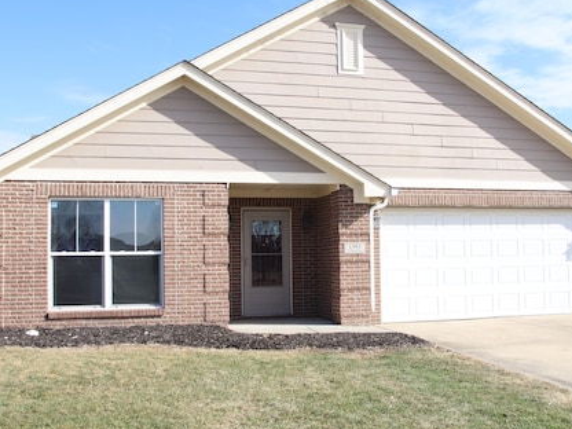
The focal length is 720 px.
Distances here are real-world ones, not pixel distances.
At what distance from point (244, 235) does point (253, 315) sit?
167 cm

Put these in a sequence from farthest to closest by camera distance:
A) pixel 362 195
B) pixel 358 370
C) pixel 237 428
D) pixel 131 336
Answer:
pixel 362 195, pixel 131 336, pixel 358 370, pixel 237 428

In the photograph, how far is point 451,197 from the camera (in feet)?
46.7

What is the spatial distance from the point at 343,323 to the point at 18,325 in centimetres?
552

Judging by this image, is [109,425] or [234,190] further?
[234,190]

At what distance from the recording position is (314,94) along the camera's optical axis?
565 inches

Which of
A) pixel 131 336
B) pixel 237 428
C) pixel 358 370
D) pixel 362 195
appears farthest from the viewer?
pixel 362 195

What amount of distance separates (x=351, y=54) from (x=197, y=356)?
769 centimetres

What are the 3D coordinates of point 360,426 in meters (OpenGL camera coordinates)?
(0.65, -1.84, -6.25)

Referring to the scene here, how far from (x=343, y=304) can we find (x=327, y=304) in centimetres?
109

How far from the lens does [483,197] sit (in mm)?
14375

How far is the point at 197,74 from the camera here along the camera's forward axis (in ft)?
40.2

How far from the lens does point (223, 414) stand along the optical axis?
669 cm

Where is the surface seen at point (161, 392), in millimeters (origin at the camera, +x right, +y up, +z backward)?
(-1266, -1817, -7468)

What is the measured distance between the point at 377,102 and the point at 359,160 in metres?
1.29

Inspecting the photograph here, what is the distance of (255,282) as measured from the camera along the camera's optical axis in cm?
1523

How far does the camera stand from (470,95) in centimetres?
1491

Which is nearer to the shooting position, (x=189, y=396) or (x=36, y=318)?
(x=189, y=396)

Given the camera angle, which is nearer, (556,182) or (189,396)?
(189,396)

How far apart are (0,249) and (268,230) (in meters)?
5.41

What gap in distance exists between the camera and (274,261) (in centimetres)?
1534

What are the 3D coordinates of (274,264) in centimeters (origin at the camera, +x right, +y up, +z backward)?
(-24, -106, -1535)

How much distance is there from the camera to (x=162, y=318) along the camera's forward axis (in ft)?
40.7
